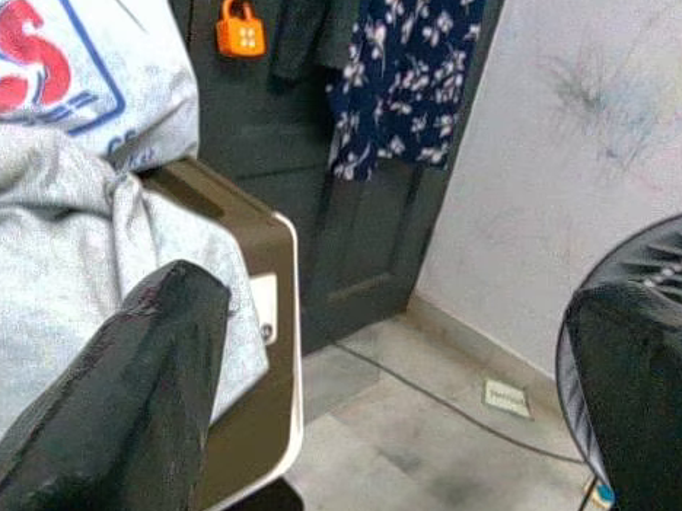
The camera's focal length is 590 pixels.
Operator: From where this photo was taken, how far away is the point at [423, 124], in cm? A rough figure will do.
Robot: ~119 cm
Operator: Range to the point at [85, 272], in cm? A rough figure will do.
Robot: ~30 cm
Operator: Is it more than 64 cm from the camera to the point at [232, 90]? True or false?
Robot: True
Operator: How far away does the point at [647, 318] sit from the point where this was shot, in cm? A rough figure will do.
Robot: ~8 cm
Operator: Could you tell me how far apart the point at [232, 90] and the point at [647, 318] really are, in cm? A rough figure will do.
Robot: ~89 cm
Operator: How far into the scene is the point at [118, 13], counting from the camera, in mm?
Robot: ~429 mm
